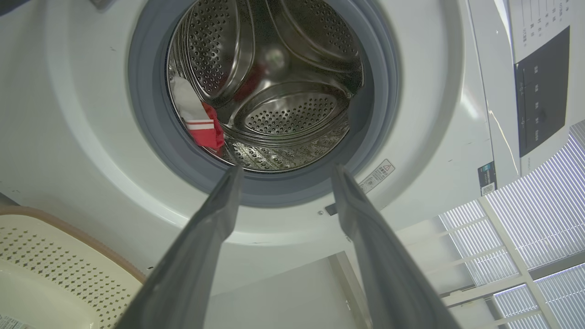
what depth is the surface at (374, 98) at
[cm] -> about 28.8 cm
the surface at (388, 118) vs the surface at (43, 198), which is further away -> the surface at (43, 198)
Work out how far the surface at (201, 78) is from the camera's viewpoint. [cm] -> about 64.5 cm
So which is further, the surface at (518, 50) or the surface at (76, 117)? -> the surface at (76, 117)
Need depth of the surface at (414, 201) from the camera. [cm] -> about 35.9 cm
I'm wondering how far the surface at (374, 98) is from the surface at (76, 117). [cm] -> about 39.0 cm
